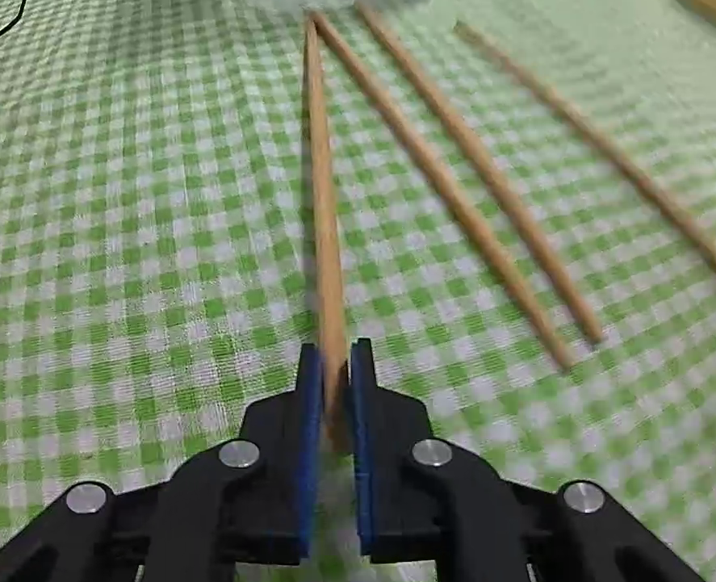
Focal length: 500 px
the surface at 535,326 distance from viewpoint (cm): 16.0
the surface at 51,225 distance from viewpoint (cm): 16.8
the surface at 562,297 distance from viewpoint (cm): 16.6
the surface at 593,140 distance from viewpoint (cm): 21.6
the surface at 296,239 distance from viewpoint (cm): 17.2
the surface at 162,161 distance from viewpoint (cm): 19.0
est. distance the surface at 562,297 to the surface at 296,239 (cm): 9.6
